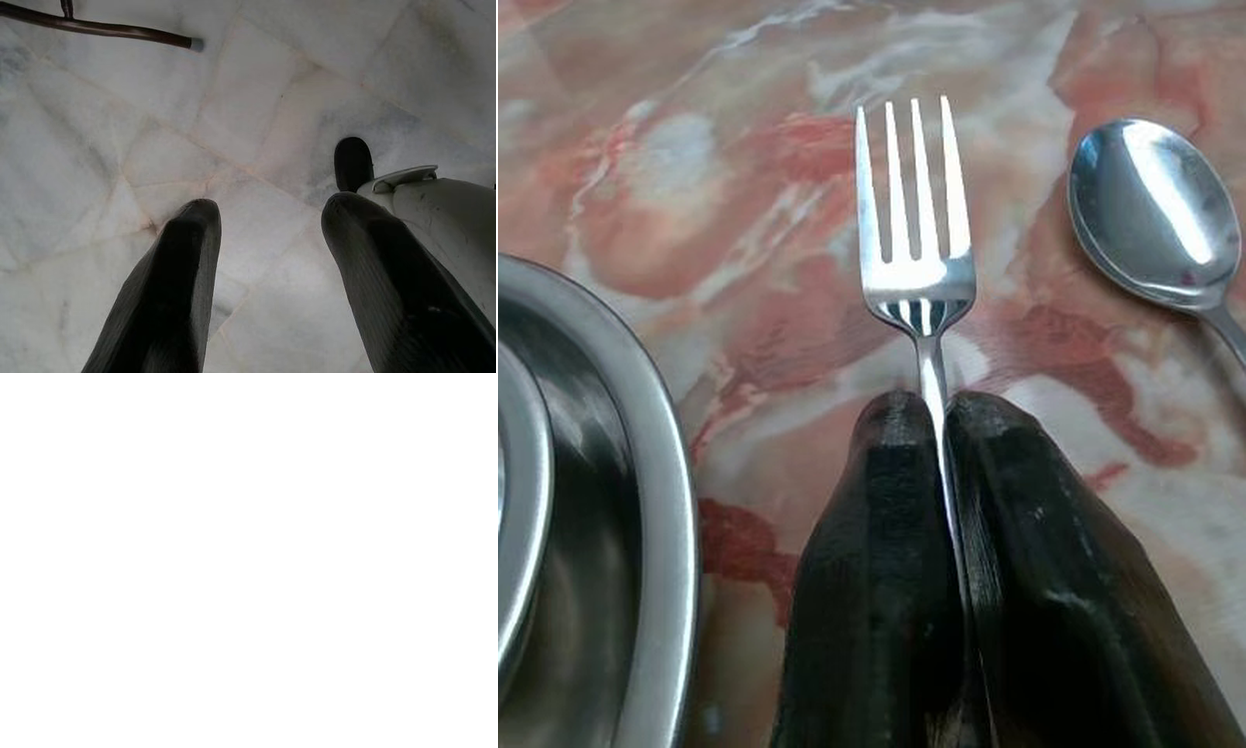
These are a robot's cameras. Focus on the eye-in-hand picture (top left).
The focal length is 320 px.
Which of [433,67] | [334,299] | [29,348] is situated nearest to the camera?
[433,67]

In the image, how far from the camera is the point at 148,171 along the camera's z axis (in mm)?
708

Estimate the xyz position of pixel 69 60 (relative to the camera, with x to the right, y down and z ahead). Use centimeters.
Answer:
(-41.7, -28.7, 71.6)

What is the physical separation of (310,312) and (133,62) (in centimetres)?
67.7

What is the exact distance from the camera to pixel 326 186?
64.9 cm

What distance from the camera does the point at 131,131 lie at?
2.309 ft

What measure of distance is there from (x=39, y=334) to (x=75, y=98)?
25.04 inches

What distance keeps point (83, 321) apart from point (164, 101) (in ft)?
1.974

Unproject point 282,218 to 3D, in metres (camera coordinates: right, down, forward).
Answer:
(0.070, 0.073, 0.672)

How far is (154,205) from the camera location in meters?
0.717

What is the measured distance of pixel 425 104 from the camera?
60.6 cm

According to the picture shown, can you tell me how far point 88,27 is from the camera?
557mm

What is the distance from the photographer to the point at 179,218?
0.259ft

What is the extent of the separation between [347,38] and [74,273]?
0.834 metres

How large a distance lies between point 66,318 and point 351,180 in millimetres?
794

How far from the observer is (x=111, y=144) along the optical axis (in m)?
0.716

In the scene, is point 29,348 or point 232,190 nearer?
point 232,190

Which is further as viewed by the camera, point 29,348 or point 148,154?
point 29,348

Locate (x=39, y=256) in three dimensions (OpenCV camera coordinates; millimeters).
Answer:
(-542, 185, 797)

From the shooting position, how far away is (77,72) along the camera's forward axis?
71.5cm

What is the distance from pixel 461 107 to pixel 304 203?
35.3 centimetres

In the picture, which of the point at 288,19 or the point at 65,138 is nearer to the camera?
the point at 288,19

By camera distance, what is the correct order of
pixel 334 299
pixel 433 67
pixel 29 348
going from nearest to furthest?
pixel 433 67 < pixel 334 299 < pixel 29 348
